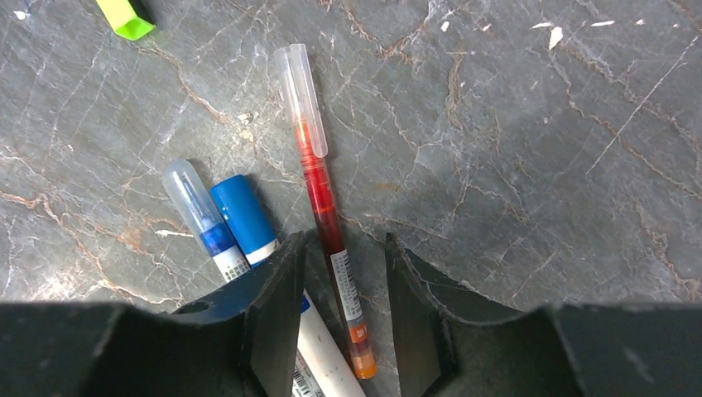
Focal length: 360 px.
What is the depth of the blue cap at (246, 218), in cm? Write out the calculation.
Real size ≈ 1.5 cm
Edge pixels: (229, 228), (262, 210)
Size in pixels = √((262 − 229)² + (228 − 210)²) = 38 px
Distance from the camera = focal length × real size ÷ size in pixels = 360 × 1.5 ÷ 38 = 14.2 cm
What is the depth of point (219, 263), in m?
0.150
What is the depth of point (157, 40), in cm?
14.9
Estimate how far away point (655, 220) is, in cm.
14.3
